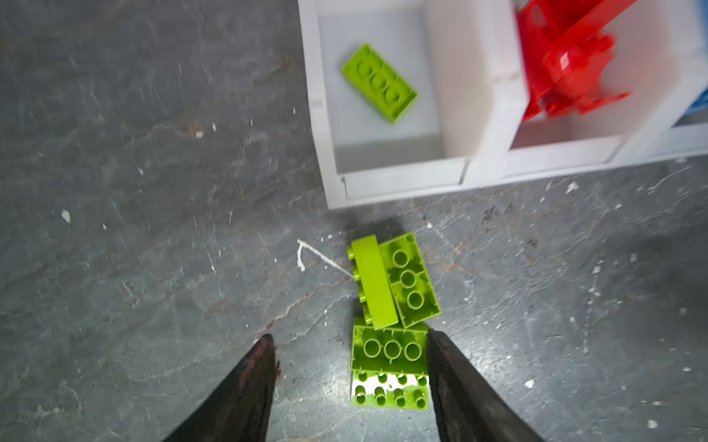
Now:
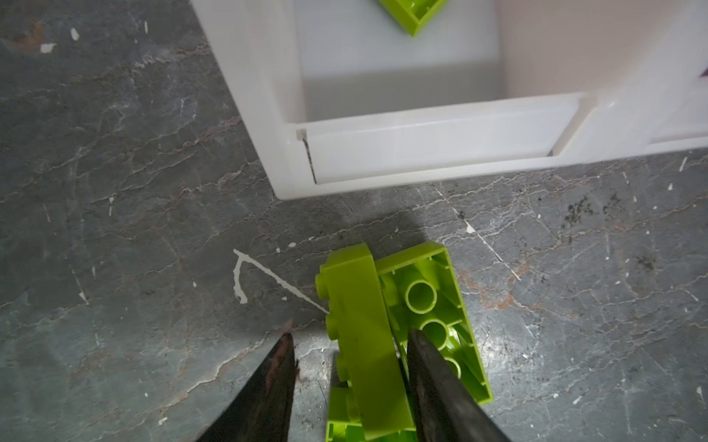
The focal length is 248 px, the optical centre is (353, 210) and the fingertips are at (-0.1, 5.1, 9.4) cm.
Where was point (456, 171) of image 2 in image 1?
[417, 193]
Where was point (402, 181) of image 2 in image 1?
[391, 198]
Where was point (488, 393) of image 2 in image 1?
[438, 310]
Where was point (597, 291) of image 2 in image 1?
[506, 260]
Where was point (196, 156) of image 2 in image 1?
[277, 189]
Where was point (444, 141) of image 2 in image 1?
[407, 180]
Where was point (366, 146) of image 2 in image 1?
[371, 183]
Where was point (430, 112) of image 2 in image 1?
[399, 168]
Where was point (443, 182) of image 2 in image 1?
[413, 199]
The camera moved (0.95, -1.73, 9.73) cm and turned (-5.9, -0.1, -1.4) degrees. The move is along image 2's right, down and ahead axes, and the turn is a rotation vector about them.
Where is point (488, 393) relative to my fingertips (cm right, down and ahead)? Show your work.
In image 1: (438, 310)
Lens distortion: small
Without the rotation = (438, 310) rotated by (5.9, 0.1, 1.4) degrees = (433, 283)
Parallax in y = 283 − 393 = -110 px
Pixels from centre = 283 − 210 = 73 px
Depth = (focal length × move down − pixels from centre × move ahead) ÷ parallax = (248 × (-1.73) − 73 × 9.73) ÷ (-110) = (-429.04 − 710.29) ÷ (-110) = -1139.33 ÷ (-110) = 10.4 cm
Right of the camera ≈ 5.7 cm
Down from the camera ≈ 7.2 cm
Offset = (right, down, depth) − fingertips = (5.7, 7.2, 10.4) − (-0.1, 5.1, 9.4) = (5.8, 2.1, 1.0) cm
Between the fingers? no
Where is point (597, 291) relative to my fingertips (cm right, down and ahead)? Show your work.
In image 1: (506, 260)
Lens distortion: small
Without the rotation = (506, 260) rotated by (5.9, 0.1, 1.4) degrees = (503, 238)
Parallax in x = 503 − 597 = -94 px
Pixels from centre = 503 − 353 = 150 px
Depth = (focal length × move right − pixels from centre × move ahead) ÷ parallax = (248 × 0.95 − 150 × 9.73) ÷ (-94) = (235.6 − 1459.5) ÷ (-94) = -1223.9 ÷ (-94) = 13.0 cm
Right of the camera ≈ 12.8 cm
Down from the camera ≈ 4.0 cm
Offset = (right, down, depth) − fingertips = (12.8, 4.0, 13.0) − (-0.1, 5.1, 9.4) = (12.9, -1.1, 3.6) cm
Between the fingers? no
